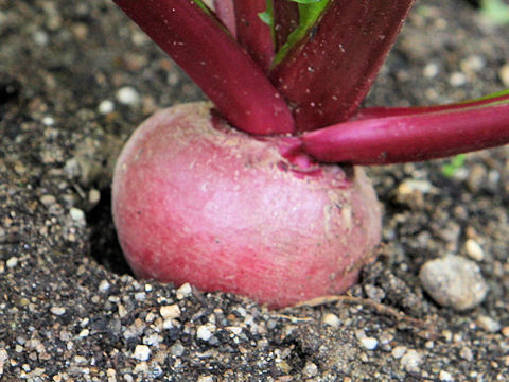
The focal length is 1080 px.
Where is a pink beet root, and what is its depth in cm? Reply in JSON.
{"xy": [240, 211], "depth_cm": 22.2}
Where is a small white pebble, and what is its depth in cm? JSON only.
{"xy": [454, 281], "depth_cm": 24.6}
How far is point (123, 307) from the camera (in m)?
0.223
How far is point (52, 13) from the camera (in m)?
0.309
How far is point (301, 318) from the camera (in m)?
0.227
